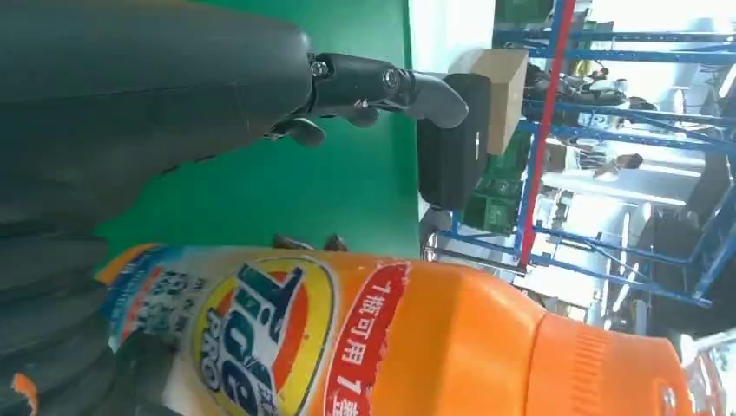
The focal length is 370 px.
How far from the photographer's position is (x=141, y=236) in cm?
30.2

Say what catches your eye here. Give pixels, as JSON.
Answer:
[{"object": "bottle", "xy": [434, 346]}]

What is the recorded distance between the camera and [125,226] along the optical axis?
0.946 feet
